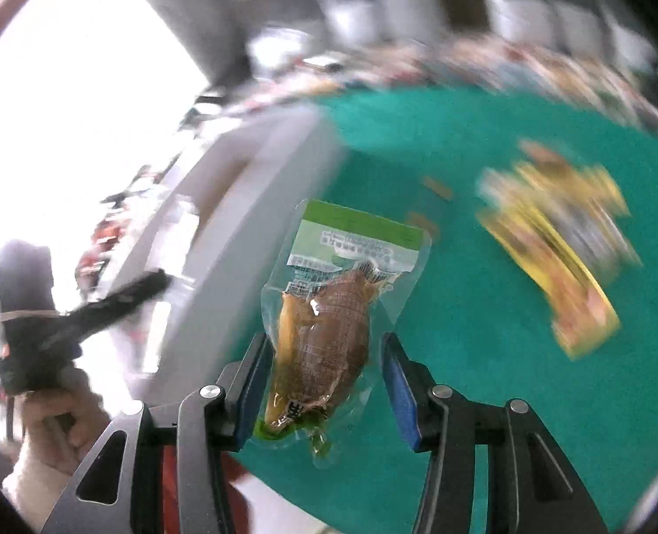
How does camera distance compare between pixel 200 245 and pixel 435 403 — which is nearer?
pixel 435 403

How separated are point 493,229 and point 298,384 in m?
0.255

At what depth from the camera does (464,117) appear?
379 mm

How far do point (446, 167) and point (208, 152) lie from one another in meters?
0.488

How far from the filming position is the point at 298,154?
35.1 cm

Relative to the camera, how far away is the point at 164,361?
9.83 inches

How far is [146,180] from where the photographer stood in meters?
0.886

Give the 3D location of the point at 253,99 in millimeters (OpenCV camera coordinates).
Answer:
(-374, -852, 1145)

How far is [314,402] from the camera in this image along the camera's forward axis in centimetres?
10.0

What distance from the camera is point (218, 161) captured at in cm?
55.6

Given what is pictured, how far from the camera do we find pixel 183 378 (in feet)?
0.899

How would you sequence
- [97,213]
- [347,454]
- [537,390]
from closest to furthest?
[537,390] → [347,454] → [97,213]

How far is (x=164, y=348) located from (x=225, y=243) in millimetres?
140

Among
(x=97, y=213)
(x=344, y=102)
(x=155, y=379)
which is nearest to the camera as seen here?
(x=155, y=379)

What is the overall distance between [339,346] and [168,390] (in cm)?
27.1

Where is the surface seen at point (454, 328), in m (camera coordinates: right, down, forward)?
(0.121, 0.059, 0.237)

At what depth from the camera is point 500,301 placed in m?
0.228

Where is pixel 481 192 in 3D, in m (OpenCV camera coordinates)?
(0.194, -0.095, 0.297)

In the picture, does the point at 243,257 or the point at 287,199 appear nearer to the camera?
the point at 243,257

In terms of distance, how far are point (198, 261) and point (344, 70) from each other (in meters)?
1.001

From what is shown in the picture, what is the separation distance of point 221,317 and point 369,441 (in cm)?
21.8

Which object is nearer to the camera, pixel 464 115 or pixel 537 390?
pixel 537 390

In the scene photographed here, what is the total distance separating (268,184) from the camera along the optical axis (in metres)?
0.323
